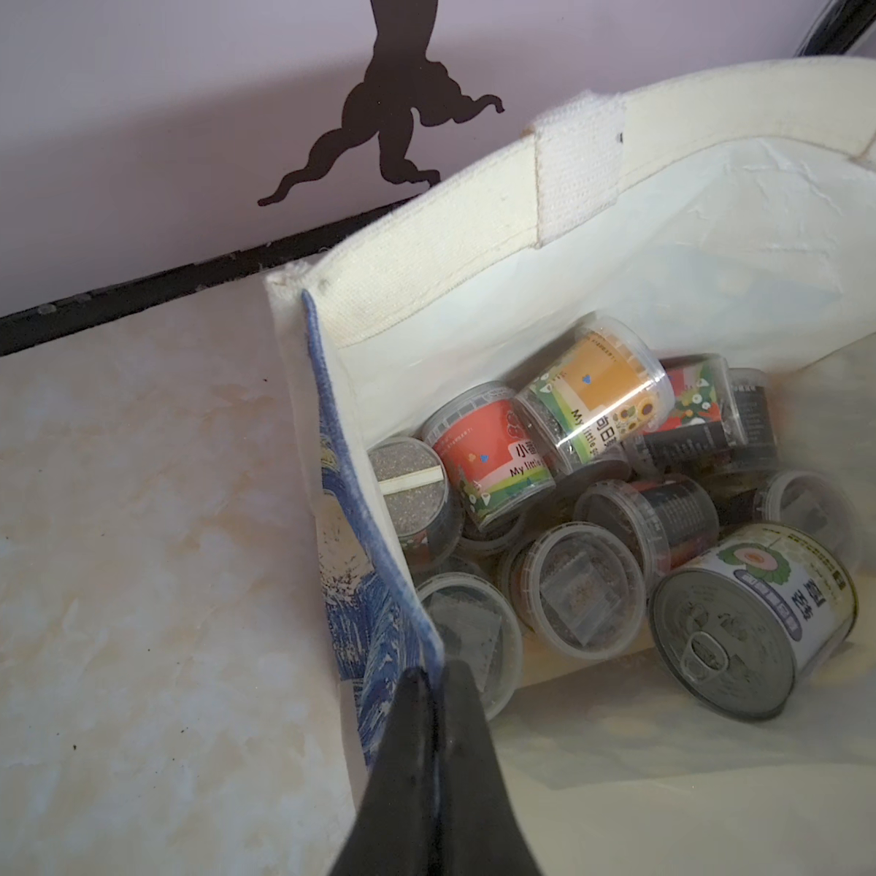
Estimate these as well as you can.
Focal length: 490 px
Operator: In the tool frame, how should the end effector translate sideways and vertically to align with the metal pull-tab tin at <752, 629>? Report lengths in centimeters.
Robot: right 16.6 and down 11.3
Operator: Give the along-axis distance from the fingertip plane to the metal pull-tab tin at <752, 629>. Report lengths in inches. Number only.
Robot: 4.5
